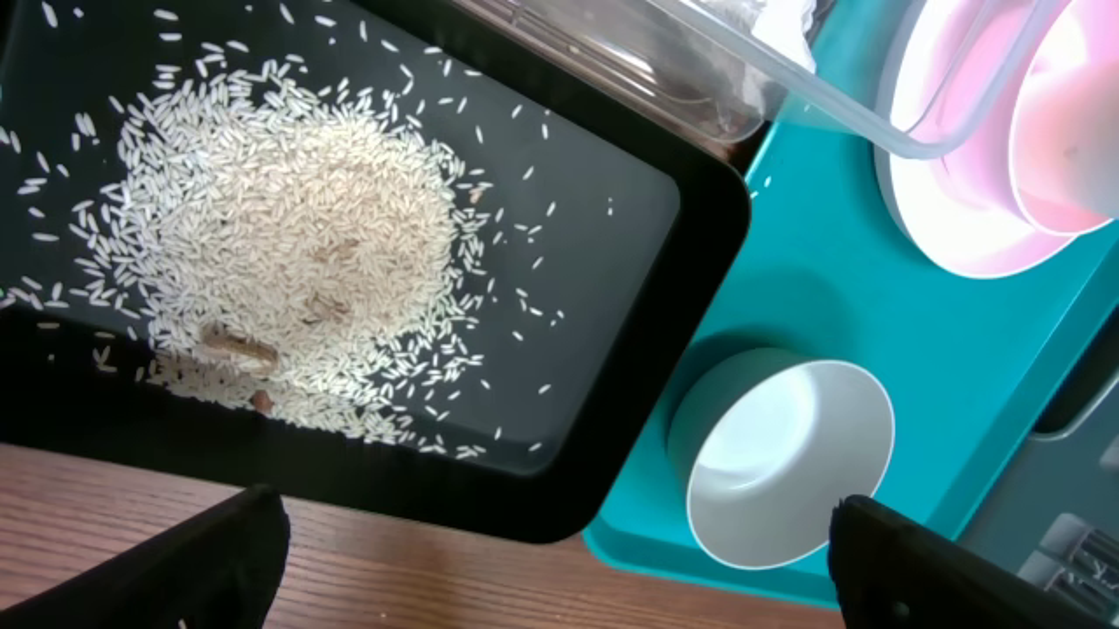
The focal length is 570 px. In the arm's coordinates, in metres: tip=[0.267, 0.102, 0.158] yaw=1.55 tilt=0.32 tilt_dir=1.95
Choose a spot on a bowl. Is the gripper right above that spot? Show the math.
Bowl: pixel (782, 421)
Spot straight below the gripper: (446, 272)
Gap right in the image ≈ 0.186 m
Gap up in the image ≈ -0.100 m
Image right, in the arm's axes = (cos(yaw), sin(yaw)) = (cos(1.55), sin(1.55)) = (0.021, 1.000)
Image up, in the arm's axes = (-sin(yaw), cos(yaw)) = (-1.000, 0.021)
Move = gap right × image right + gap up × image up = 0.186 × (0.021, 1.000) + (-0.100) × (-1.000, 0.021) = (0.104, 0.184) m
New position = tip + move = (0.267, 0.102) + (0.104, 0.184) = (0.371, 0.286) m
Length of the move = √(0.104² + 0.184²) = 0.211 m
Lined up (within 0.02 m)? 0.211 ≥ 0.02, so no
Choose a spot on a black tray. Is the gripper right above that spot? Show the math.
Black tray: pixel (635, 268)
Spot straight below the gripper: (446, 272)
Gap right in the image ≈ 0.090 m
Gap up in the image ≈ -0.004 m
Image right, in the arm's axes = (cos(yaw), sin(yaw)) = (cos(1.55), sin(1.55)) = (0.021, 1.000)
Image up, in the arm's axes = (-sin(yaw), cos(yaw)) = (-1.000, 0.021)
Move = gap right × image right + gap up × image up = 0.090 × (0.021, 1.000) + (-0.004) × (-1.000, 0.021) = (0.006, 0.090) m
New position = tip + move = (0.267, 0.102) + (0.006, 0.090) = (0.273, 0.192) m
Length of the move = √(0.006² + 0.090²) = 0.090 m
Lined up (within 0.02 m)? 0.090 ≥ 0.02, so no
